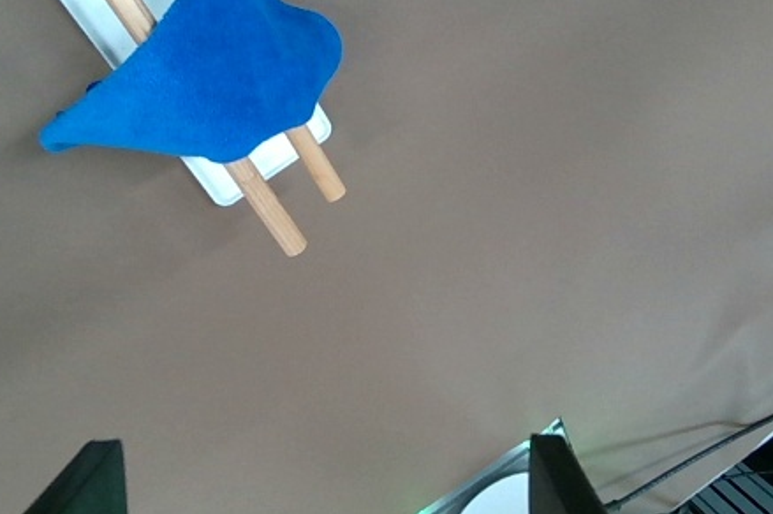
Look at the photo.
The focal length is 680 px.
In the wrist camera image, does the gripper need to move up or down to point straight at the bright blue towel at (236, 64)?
up

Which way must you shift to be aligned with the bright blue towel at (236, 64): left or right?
left

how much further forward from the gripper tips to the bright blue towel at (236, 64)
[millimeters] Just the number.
209

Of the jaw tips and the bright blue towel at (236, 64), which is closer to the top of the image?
the bright blue towel at (236, 64)

